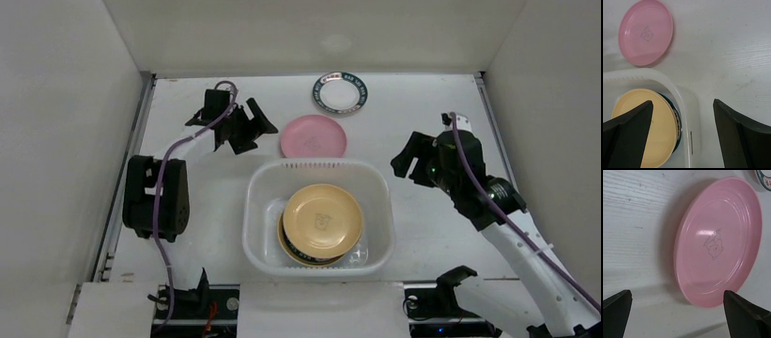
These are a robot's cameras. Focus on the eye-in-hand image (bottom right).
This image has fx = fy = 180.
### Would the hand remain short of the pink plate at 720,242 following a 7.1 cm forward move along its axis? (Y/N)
Y.

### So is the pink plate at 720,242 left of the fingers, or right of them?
Right.

